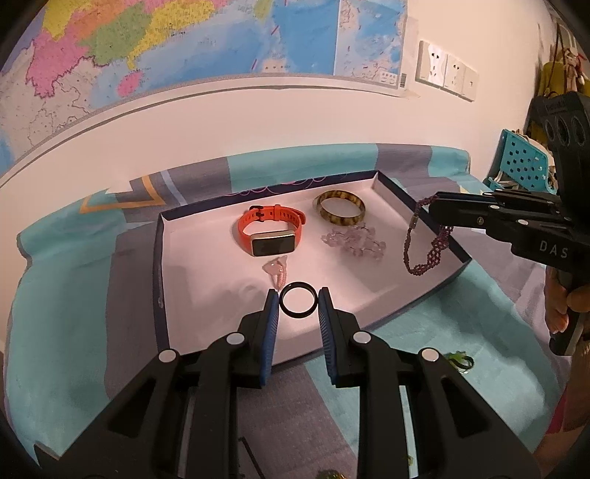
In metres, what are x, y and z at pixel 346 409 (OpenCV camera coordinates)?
(0.036, 0.123, 0.125)

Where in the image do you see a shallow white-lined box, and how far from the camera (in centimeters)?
(384, 299), 19.3 centimeters

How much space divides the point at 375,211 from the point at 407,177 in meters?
0.182

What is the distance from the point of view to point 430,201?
137 mm

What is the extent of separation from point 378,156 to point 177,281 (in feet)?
1.201

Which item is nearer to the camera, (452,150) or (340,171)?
(340,171)

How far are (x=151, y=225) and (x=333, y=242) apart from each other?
22.2cm

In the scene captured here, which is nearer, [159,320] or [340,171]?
[159,320]

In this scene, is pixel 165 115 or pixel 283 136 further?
pixel 283 136

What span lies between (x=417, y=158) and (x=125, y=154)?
20.59 inches

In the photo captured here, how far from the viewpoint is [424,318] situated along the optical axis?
17.8 centimetres

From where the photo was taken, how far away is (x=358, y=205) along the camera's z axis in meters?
0.287

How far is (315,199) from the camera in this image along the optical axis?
11.15 inches

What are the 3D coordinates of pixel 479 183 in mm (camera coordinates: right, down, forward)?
(444, -132, 406)

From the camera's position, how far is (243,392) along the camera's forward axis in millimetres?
131

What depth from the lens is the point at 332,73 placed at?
0.262m

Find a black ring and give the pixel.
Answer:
[298, 303]

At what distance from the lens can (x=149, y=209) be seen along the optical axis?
0.882 feet

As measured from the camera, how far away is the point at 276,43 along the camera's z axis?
0.209 metres

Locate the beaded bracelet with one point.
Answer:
(428, 240)
